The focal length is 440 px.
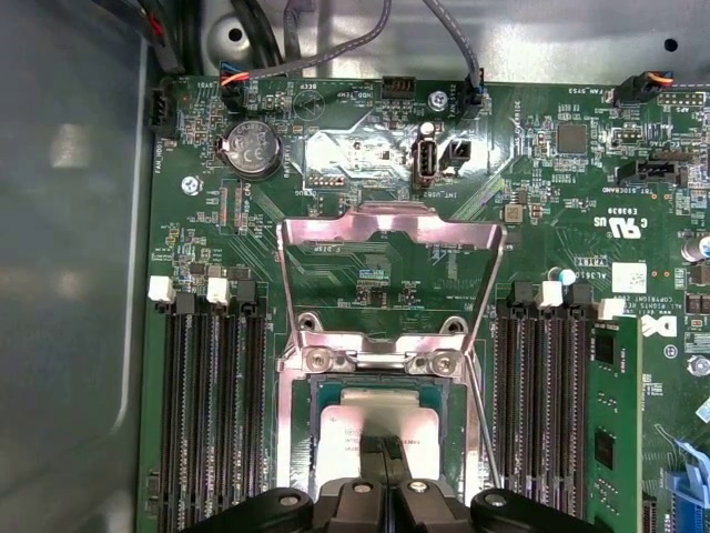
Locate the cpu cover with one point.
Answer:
[417, 223]

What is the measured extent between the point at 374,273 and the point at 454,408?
58 millimetres

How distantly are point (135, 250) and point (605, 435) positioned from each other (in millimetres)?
180

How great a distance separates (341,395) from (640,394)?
0.317 ft

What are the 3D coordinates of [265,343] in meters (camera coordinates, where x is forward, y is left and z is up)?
(0.166, 0.034, -0.027)

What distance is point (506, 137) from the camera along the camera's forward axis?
0.169 m

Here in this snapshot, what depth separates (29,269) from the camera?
0.369 feet

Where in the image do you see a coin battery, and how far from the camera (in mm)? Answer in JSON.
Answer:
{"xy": [252, 147], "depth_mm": 165}

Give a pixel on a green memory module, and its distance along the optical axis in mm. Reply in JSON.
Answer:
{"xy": [616, 421], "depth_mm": 143}

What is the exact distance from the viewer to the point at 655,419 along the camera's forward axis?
164mm

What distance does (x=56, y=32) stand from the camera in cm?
11.9

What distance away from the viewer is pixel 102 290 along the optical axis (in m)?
0.146

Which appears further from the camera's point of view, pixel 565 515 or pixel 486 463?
pixel 486 463

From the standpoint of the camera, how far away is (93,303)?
14.1 cm

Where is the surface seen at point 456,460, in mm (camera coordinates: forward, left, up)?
(162, -38, -70)

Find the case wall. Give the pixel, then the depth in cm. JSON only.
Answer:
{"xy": [66, 278], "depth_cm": 12.8}

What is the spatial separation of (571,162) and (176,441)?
0.605ft

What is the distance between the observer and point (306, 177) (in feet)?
0.557

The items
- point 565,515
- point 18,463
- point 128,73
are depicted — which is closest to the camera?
point 565,515

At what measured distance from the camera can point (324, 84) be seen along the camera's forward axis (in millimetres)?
171

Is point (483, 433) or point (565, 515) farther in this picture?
point (483, 433)
